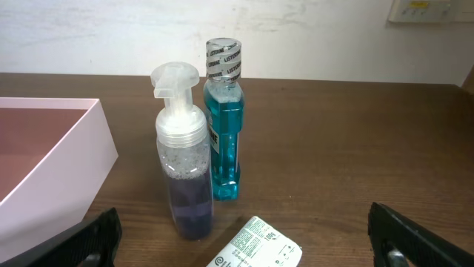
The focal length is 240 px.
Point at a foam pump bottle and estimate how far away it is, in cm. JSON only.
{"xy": [181, 129], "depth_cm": 18.2}
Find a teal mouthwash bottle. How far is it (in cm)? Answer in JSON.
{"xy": [223, 90], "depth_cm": 21.5}
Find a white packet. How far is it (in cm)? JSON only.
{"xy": [259, 248], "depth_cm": 20.7}
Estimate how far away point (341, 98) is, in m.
0.53
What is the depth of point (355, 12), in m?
0.52
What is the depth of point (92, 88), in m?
0.53
